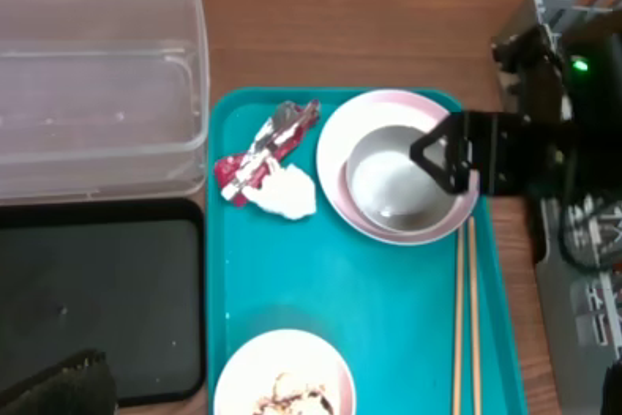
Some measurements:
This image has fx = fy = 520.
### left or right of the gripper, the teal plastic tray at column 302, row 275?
Hmm, left.

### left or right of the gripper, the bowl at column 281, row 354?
Hmm, left.

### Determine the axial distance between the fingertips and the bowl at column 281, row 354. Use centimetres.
I'd say 28.8 centimetres.

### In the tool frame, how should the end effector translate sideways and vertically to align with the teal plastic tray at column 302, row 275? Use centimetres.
Move 6.1 centimetres to the left and 23.2 centimetres down.

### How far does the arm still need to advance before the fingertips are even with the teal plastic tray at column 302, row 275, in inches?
It's 14.4 inches.

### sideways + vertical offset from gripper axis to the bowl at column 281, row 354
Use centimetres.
Aligning the claw with the bowl at column 281, row 354 in the end effector's frame takes 7.3 centimetres to the left and 26.6 centimetres down.

